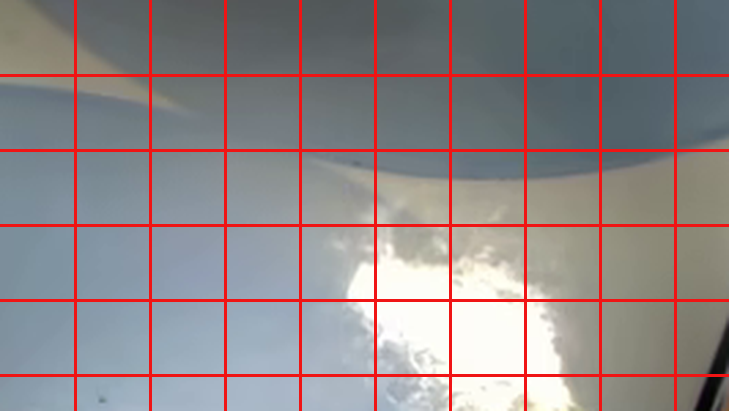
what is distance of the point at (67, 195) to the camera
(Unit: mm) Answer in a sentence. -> Its depth is about 68mm.
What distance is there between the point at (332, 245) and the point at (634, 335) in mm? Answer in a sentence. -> I'd say 27mm.
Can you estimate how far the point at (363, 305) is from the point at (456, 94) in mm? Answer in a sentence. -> I get 20mm.
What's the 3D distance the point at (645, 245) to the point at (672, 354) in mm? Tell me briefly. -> 12mm
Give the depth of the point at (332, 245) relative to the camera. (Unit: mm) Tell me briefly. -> Around 72mm.
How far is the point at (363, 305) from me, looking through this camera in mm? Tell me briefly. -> Roughly 75mm from the viewpoint.
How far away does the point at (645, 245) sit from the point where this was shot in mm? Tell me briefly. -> Depth: 73mm.
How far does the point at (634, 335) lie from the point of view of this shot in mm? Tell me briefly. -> Estimated at 78mm.
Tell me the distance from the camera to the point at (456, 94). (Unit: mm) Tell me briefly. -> About 65mm.
